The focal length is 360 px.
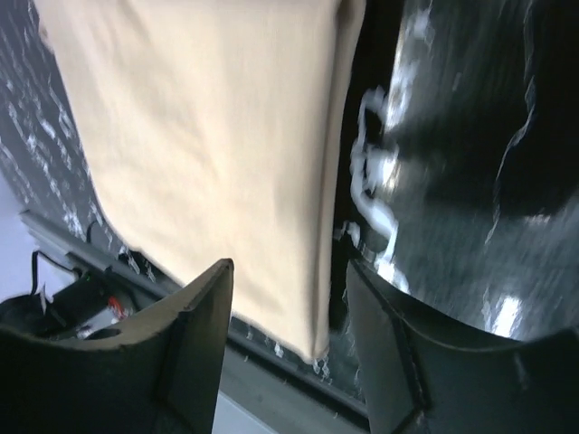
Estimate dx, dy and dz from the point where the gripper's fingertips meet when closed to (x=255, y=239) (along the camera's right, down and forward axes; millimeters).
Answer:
(-19, -9, 51)

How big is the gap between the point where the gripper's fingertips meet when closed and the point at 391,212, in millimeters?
60

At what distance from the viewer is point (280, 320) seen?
219 millimetres

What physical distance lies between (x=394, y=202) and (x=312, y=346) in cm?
10.4

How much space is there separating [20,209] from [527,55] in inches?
32.57

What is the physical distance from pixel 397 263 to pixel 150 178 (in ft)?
0.570

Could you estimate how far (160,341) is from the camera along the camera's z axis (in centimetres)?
6.9

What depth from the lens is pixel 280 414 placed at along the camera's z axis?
38.1 cm

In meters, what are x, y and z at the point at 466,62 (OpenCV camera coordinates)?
(0.061, -0.056, 0.123)

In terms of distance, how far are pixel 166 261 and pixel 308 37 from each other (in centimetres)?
22.1

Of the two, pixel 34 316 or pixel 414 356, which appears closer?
pixel 414 356

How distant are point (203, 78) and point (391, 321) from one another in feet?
0.482

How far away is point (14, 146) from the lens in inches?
19.61

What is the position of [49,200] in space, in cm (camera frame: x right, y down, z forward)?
(-36.6, -3.1, 52.5)

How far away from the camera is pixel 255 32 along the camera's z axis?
140mm

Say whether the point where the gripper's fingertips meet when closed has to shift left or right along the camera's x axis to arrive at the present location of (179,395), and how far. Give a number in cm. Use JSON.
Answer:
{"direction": "left", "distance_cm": 2.4}

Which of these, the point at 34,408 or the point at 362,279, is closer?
the point at 34,408

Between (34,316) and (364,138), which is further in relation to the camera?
(34,316)

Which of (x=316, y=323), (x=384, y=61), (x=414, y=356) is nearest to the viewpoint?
(x=414, y=356)

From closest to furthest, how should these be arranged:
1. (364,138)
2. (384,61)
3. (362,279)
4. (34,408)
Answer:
(34,408) < (362,279) < (384,61) < (364,138)

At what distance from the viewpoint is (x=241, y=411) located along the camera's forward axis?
45.5 centimetres

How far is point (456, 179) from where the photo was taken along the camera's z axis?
0.146 metres

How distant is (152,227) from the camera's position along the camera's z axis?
27.8 centimetres

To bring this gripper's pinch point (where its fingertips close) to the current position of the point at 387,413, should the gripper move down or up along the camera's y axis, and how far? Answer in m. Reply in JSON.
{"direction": "down", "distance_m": 0.028}

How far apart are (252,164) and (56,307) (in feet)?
1.560

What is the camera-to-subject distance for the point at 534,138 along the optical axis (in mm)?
122

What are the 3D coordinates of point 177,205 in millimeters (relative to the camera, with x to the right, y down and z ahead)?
(-79, -10, 241)
